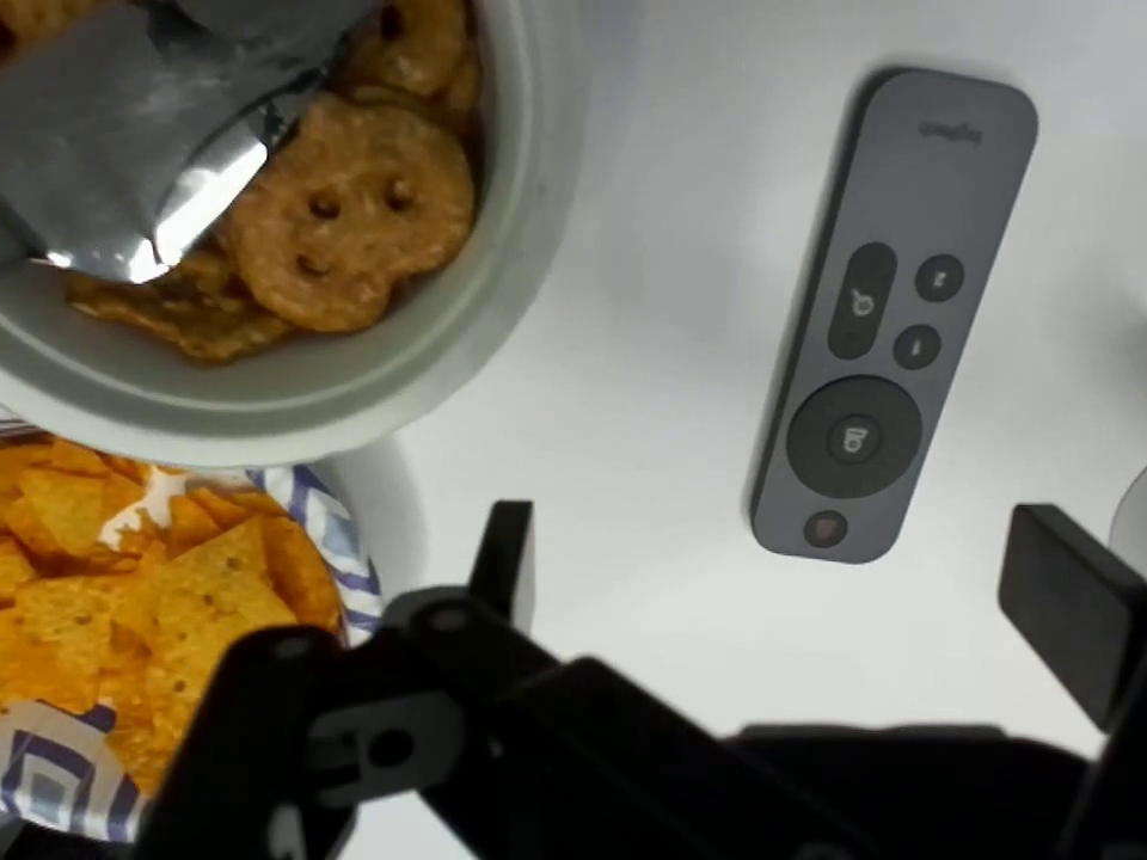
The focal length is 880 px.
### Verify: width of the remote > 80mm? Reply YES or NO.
NO

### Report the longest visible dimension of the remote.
142mm

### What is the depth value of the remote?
243mm

